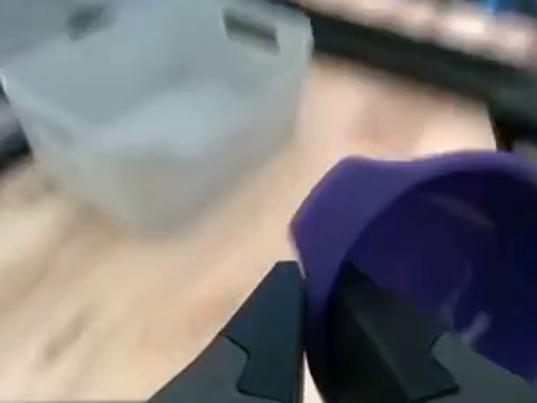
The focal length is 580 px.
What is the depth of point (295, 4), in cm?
59.8
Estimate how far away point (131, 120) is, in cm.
46.2
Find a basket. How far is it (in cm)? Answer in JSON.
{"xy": [157, 111], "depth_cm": 47.2}
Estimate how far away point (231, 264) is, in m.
0.359
